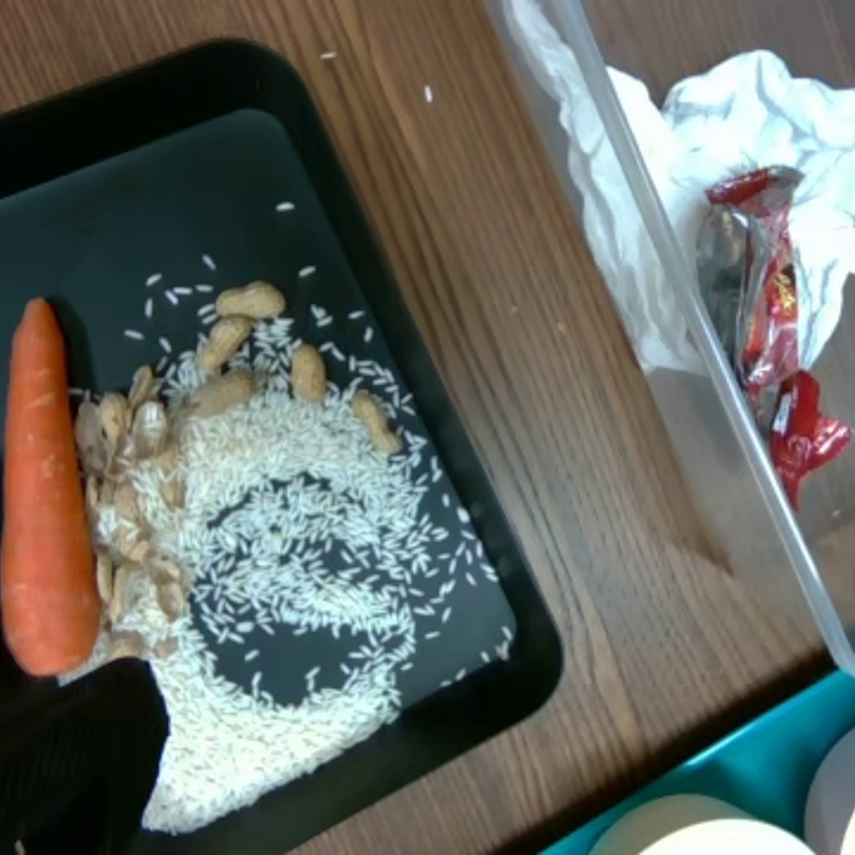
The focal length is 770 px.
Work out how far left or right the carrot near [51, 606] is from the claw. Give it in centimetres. left by 16.9
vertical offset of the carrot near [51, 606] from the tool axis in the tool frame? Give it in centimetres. down by 10.2
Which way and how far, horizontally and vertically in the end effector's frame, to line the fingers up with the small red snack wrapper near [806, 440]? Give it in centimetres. right by 11.2; down by 7.1
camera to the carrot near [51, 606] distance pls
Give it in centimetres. 26.9
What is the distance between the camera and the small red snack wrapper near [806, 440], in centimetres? 31.7
